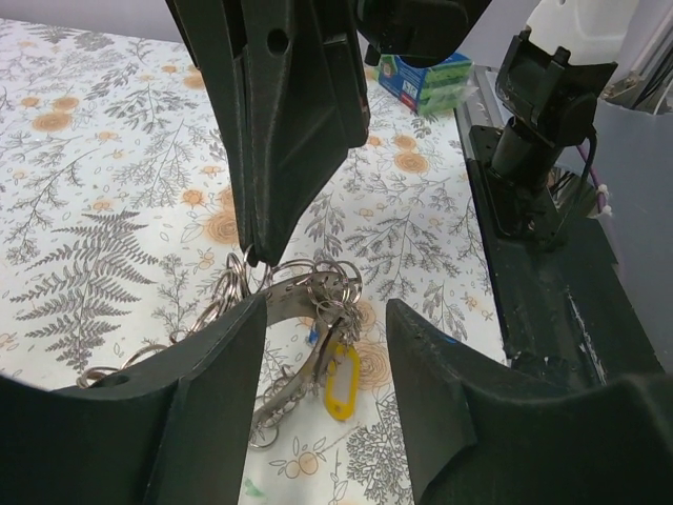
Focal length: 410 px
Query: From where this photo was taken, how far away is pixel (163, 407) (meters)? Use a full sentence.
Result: The camera sees pixel (163, 407) at a depth of 0.060 m.
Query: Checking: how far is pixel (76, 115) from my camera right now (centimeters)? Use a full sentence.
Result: Seen from the camera, pixel (76, 115) lies at a depth of 46.7 cm.
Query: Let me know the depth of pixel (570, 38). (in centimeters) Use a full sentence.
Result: Pixel (570, 38) lies at roughly 32.6 cm from the camera.
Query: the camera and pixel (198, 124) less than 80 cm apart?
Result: yes
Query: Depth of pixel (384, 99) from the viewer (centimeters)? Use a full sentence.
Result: Pixel (384, 99) is at a depth of 56.0 cm.
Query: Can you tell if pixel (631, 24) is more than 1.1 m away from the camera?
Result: no
